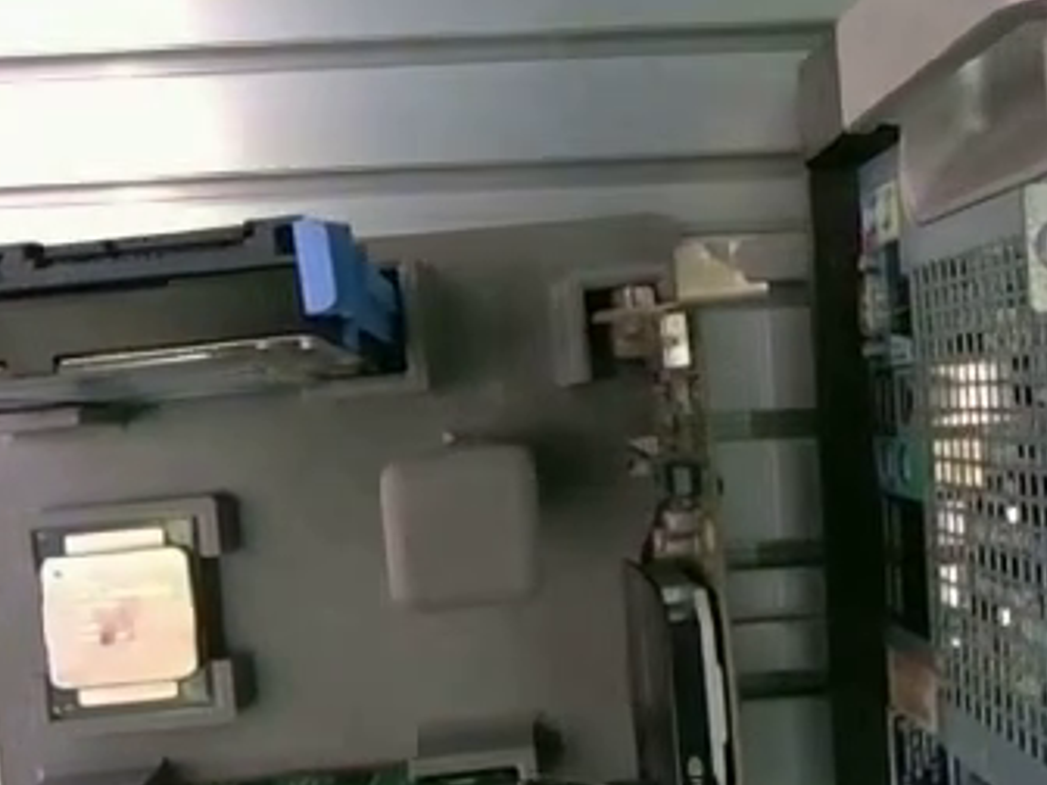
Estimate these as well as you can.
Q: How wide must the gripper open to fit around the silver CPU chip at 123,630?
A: 4.3 centimeters
